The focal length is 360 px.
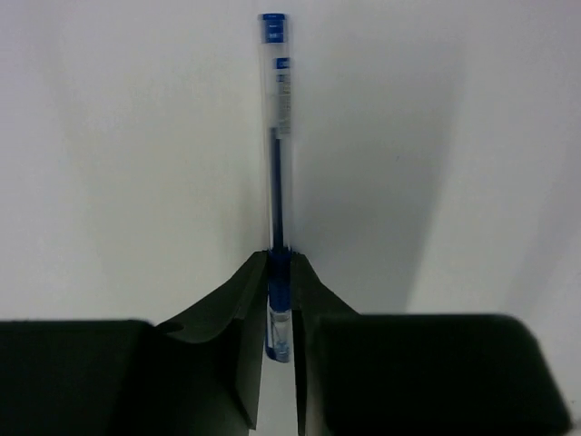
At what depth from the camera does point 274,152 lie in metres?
0.131

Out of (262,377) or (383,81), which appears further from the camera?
(262,377)

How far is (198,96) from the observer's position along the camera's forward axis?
125 mm

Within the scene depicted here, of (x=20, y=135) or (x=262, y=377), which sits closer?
(x=20, y=135)

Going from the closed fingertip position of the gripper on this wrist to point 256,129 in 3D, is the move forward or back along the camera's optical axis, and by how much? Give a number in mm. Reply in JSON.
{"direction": "back", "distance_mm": 21}

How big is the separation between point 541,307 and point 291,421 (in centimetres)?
15.0

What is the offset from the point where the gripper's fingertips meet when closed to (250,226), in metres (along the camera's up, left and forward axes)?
(0.015, 0.012, 0.000)

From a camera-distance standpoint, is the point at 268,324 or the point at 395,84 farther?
the point at 268,324

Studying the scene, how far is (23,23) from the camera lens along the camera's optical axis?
0.399ft

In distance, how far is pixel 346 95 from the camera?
118mm

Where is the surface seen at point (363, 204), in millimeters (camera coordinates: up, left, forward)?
(5, -27, 137)

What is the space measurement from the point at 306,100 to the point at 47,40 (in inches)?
3.67

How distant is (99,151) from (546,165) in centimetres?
16.6

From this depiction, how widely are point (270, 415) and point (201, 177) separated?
0.511ft

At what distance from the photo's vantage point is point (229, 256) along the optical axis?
0.520 ft

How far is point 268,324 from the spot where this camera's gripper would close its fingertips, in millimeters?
37

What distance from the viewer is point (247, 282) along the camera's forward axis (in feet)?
0.359

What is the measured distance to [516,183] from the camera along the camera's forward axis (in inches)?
4.90

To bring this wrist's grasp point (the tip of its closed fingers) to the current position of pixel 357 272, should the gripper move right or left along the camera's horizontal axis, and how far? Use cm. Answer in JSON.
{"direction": "right", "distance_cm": 3.4}

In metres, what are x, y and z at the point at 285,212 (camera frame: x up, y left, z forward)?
(0.003, 0.003, 0.143)

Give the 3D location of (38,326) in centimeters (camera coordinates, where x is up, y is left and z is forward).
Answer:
(-1.0, 2.5, 3.4)

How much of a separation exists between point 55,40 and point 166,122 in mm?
45

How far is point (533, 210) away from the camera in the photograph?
0.128m

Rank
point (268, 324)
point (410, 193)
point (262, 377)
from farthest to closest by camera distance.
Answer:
point (262, 377) → point (268, 324) → point (410, 193)

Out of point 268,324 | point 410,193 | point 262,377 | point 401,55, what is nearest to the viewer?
point 401,55

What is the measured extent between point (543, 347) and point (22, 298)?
0.869 feet

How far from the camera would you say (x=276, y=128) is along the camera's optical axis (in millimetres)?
127
